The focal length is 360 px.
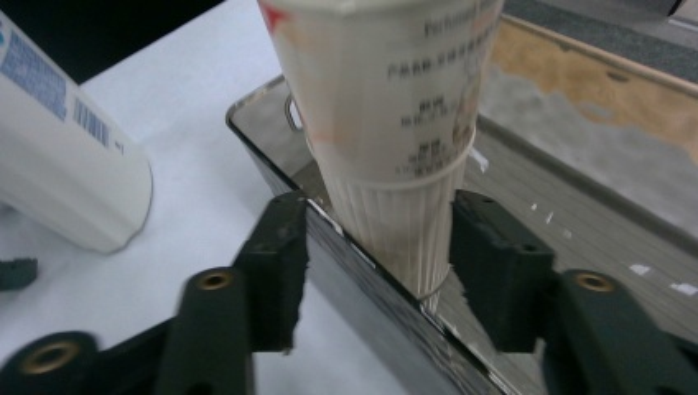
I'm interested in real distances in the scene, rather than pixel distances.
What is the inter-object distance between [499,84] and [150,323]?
0.861 feet

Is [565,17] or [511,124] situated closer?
[511,124]

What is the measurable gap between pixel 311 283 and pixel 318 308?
1.5cm

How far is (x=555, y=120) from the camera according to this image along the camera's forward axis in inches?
8.37

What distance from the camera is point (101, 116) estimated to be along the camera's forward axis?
0.786ft

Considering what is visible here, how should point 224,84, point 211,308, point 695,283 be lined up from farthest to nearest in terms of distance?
point 224,84 → point 695,283 → point 211,308

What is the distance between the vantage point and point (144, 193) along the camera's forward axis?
0.836 ft

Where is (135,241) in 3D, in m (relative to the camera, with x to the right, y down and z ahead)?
(-0.147, 0.031, 0.247)

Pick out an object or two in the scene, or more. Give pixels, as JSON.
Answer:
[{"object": "cream bottle", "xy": [387, 157]}]

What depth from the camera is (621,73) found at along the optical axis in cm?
16.6

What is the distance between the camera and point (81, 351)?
5.5 cm

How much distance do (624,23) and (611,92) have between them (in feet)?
4.661

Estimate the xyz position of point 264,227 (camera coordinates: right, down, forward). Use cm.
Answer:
(-2.0, 0.7, 8.4)

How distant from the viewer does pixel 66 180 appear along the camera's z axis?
197 mm

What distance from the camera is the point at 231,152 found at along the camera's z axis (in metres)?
0.278

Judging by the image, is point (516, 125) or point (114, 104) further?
point (114, 104)

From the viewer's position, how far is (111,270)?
0.237 meters

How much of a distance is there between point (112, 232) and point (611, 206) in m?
0.308
